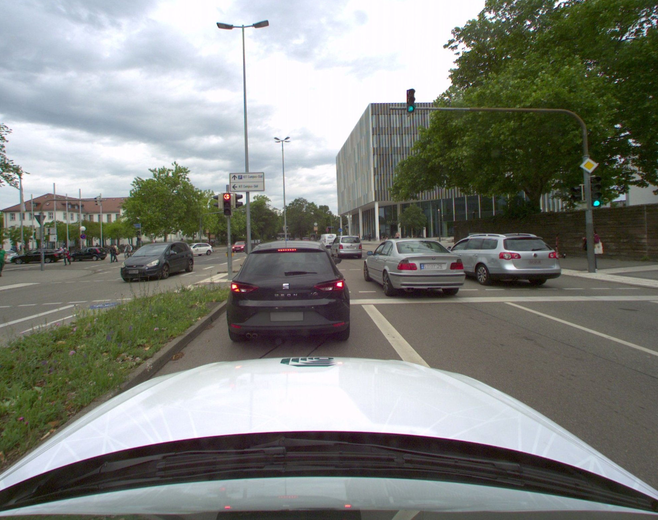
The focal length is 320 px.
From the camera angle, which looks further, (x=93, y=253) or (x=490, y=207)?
(x=490, y=207)

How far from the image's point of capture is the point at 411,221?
164 feet

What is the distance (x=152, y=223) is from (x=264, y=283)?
40975 millimetres

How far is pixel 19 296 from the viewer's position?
34.3ft

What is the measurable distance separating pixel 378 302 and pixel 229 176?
1131 cm

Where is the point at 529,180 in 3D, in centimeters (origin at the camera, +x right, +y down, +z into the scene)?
(1360, -542, 2309)

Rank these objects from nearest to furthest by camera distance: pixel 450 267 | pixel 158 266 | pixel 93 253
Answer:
pixel 450 267, pixel 158 266, pixel 93 253

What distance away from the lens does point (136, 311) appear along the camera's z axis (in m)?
5.11

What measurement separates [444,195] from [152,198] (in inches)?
2137

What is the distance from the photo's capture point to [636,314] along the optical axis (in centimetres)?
641

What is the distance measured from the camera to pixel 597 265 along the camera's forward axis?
42.4ft

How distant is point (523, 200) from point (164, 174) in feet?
135

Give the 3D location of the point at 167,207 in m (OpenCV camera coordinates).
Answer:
(-24.09, -7.74, 45.86)

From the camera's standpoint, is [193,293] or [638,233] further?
[638,233]

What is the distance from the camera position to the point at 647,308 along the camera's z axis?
22.6ft

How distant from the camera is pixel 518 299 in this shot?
25.3ft

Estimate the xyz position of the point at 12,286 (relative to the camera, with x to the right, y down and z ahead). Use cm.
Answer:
(-1382, 116, 1313)

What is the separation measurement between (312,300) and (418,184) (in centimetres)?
2104

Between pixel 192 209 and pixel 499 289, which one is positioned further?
pixel 192 209

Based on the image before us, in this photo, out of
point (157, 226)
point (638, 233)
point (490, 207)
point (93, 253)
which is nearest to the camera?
point (638, 233)

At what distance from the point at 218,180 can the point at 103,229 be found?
57325 millimetres

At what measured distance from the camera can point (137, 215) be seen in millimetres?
40445

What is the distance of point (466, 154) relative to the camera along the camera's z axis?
50.4ft
